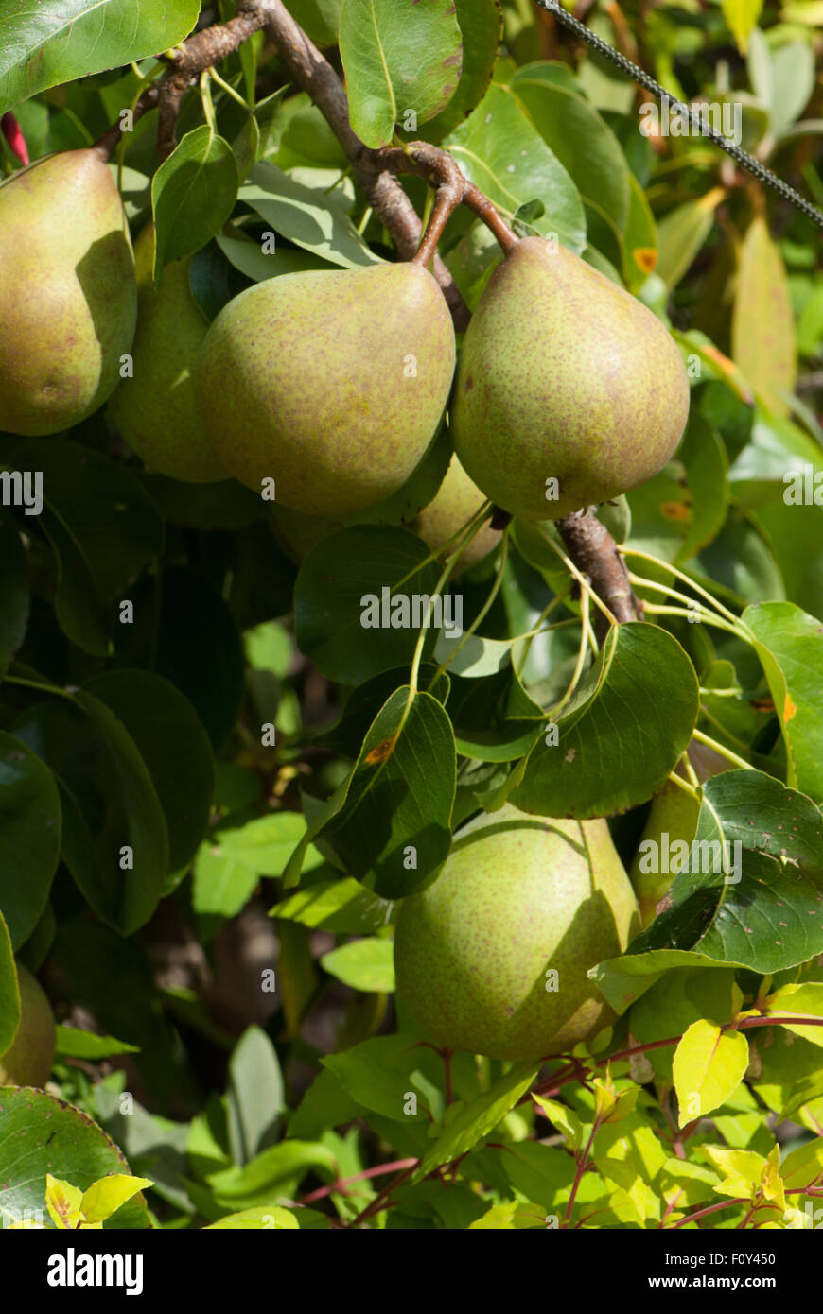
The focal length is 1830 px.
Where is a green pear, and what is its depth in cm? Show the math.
Location: (563, 388)
Edges: (552, 246), (573, 509)
Apparent size = √((573 − 552)² + (509 − 246)²) = 264 px
True size ≈ 7.2 cm
Distance = focal length × true size / apparent size = 1830 × 7.2 / 264 = 49.9 cm
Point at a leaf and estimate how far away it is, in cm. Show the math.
Location: (103, 808)
Edges: (66, 700), (142, 924)
Apparent size = √((142 − 66)² + (924 − 700)²) = 237 px
True size ≈ 7.9 cm
Distance = focal length × true size / apparent size = 1830 × 7.9 / 237 = 61.0 cm
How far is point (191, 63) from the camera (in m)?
0.53
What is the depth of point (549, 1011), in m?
0.53
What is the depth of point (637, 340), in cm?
50.3
